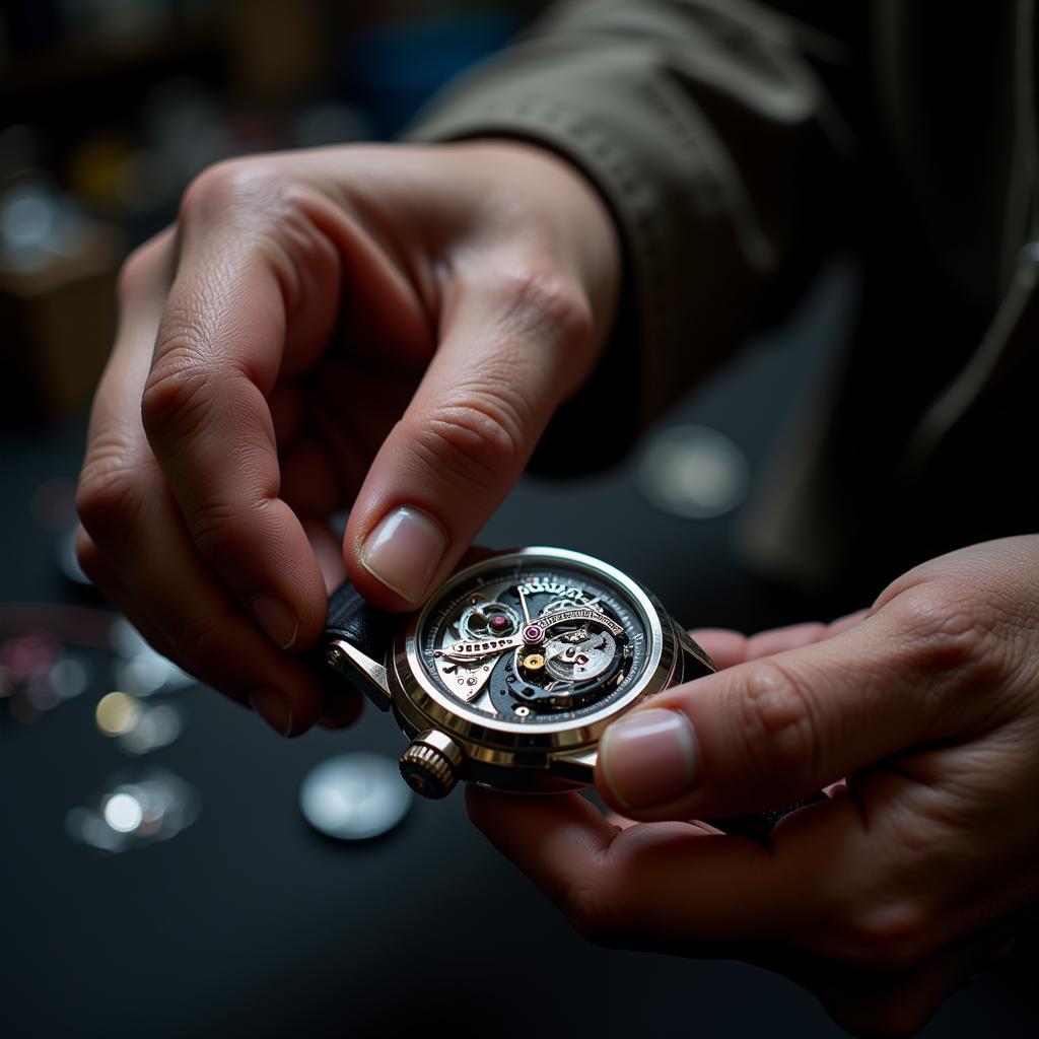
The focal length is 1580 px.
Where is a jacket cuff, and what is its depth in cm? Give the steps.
Position in the image: (649, 240)
Edges: (547, 72), (681, 390)
Size in pixels = √((681 - 547)² + (390 - 72)²) = 345 px
True size ≈ 6.1 cm
Distance = focal length · true size / size in pixels = 1580 · 6.1 / 345 = 27.9 cm
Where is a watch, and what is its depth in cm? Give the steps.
Position in the image: (515, 672)
Edges: (325, 663), (715, 667)
Size in pixels = √((715 - 325)² + (667 - 663)²) = 390 px
True size ≈ 5.5 cm
Distance = focal length · true size / size in pixels = 1580 · 5.5 / 390 = 22.3 cm
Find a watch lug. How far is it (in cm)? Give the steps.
Position in the image: (359, 672)
Edges: (329, 642), (390, 700)
Size in pixels = √((390 - 329)² + (700 - 642)²) = 84 px
True size ≈ 1.2 cm
Distance = focal length · true size / size in pixels = 1580 · 1.2 / 84 = 22.6 cm
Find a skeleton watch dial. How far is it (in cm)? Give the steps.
Position in the image: (532, 640)
Edges: (416, 640), (646, 640)
Size in pixels = 646 - 416 = 230 px
True size ≈ 3.3 cm
Distance = focal length · true size / size in pixels = 1580 · 3.3 / 230 = 22.7 cm
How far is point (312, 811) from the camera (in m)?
0.27
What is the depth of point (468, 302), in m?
0.24
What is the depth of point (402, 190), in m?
0.25
